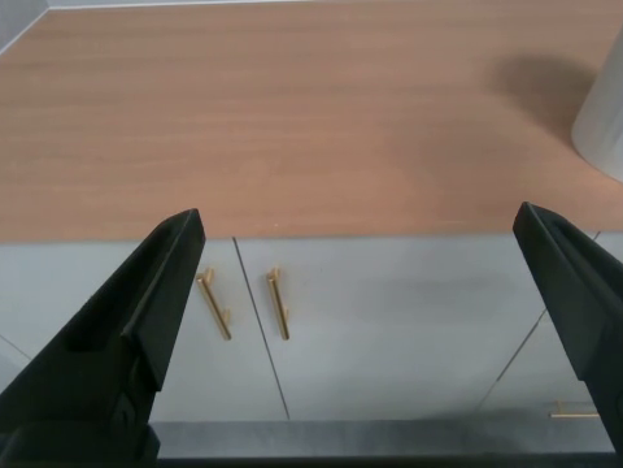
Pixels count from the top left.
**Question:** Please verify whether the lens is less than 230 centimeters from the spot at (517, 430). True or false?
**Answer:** True

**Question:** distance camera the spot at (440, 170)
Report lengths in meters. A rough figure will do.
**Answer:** 0.47 meters

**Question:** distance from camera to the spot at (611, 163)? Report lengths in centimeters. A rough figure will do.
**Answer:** 44 centimeters

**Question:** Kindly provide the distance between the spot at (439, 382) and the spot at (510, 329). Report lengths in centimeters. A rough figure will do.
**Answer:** 25 centimeters

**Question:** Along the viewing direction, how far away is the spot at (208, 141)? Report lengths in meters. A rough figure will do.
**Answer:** 0.52 meters

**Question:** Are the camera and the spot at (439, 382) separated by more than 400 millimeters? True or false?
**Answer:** True

